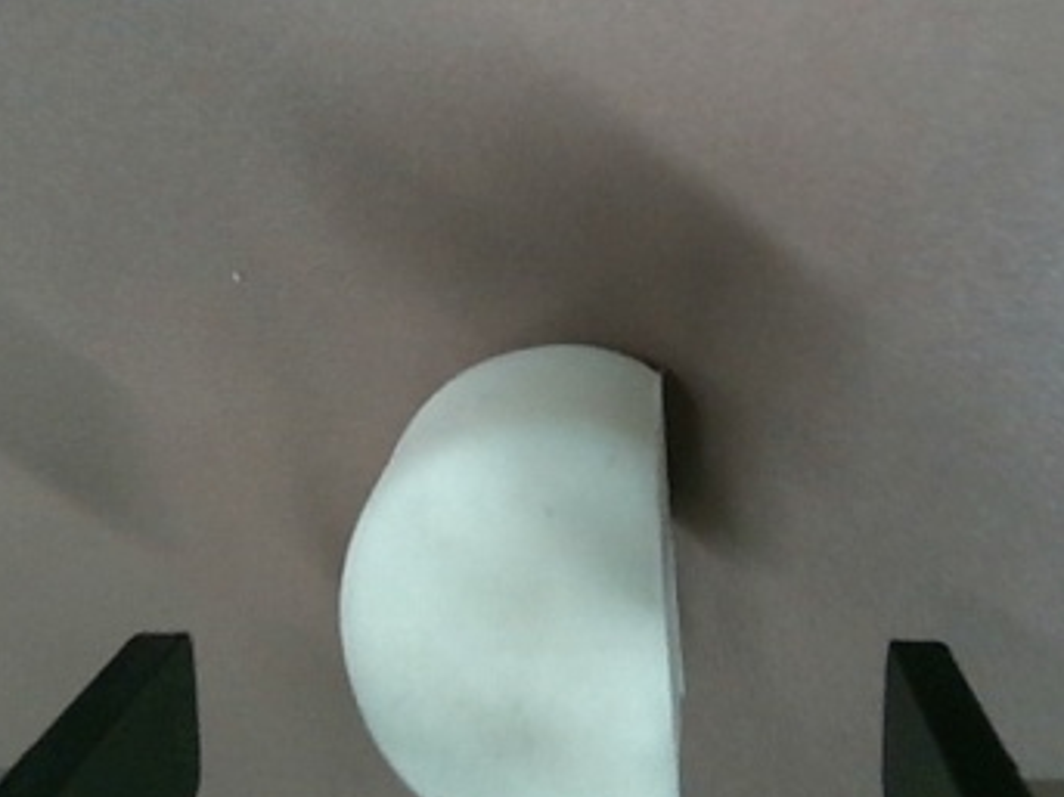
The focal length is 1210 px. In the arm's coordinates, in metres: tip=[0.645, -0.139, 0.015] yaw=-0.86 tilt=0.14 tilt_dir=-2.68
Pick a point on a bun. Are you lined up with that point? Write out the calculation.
Bun: at (519, 606)
Spot straight below the gripper: (539, 712)
Gap right in the image: about 0.000 m
Gap up in the image: about 0.023 m
Image right, in the arm's axes = (cos(yaw), sin(yaw)) = (cos(-0.86), sin(-0.86)) = (0.652, -0.758)
Image up, in the arm's axes = (-sin(yaw), cos(yaw)) = (0.758, 0.652)
Move = gap right * image right + gap up * image up = 0.000 * (0.652, -0.758) + 0.023 * (0.758, 0.652) = (0.017, 0.015) m
Target = tip + move = (0.645, -0.139) + (0.017, 0.015) = (0.662, -0.124) m
Distance to move = sqrt(0.017^2 + 0.015^2) = 0.023 m
Lined up (within 0.02 m)? 0.023 >= 0.02, so no
